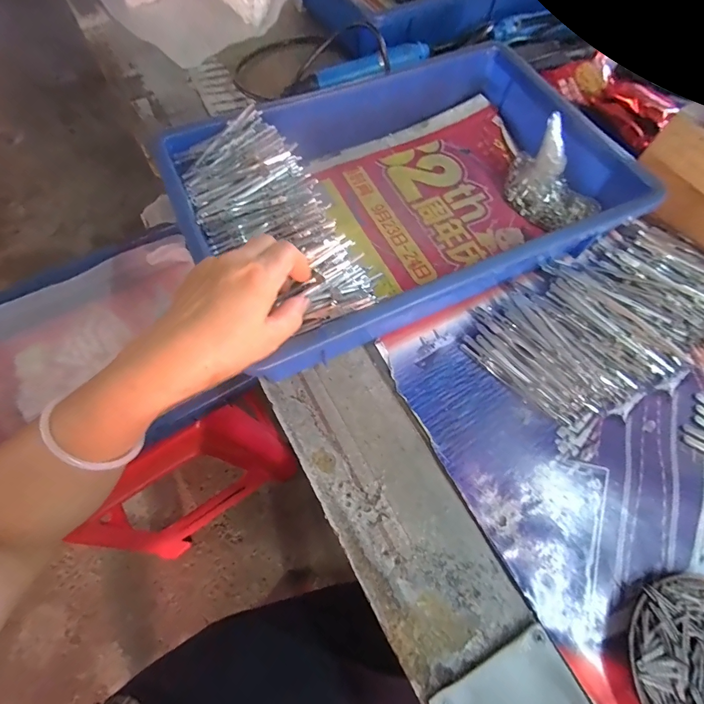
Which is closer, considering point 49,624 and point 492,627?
point 492,627

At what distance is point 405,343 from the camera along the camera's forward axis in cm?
36.5

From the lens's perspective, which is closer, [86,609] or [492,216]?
[492,216]

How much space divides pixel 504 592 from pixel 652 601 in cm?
10.0

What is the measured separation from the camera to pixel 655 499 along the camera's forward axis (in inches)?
12.16

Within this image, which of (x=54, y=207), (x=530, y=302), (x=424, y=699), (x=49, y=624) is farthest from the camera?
(x=54, y=207)

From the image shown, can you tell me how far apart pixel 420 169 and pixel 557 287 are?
0.733 feet

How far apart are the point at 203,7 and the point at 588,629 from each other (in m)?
0.983

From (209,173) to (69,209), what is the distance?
1444 mm

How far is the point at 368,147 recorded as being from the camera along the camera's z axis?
0.473 meters

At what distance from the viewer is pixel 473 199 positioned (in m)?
0.443

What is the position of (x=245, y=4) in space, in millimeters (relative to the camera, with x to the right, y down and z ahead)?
(-167, -549, 586)

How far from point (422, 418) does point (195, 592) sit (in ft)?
2.649

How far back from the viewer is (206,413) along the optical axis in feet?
1.607

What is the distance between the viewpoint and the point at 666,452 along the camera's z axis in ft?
1.075

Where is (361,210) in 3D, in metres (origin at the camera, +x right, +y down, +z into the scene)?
(0.011, -0.165, 0.433)

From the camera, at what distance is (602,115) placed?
0.473 metres

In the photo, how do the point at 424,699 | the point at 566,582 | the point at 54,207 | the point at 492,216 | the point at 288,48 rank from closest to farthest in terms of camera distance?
the point at 424,699 < the point at 566,582 < the point at 492,216 < the point at 288,48 < the point at 54,207

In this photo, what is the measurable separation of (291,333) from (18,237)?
1491mm

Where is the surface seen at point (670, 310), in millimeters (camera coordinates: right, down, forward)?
(297, -39, 348)

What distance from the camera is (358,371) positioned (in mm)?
353

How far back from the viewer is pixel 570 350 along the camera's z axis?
13.39 inches

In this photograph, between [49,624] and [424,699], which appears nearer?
[424,699]
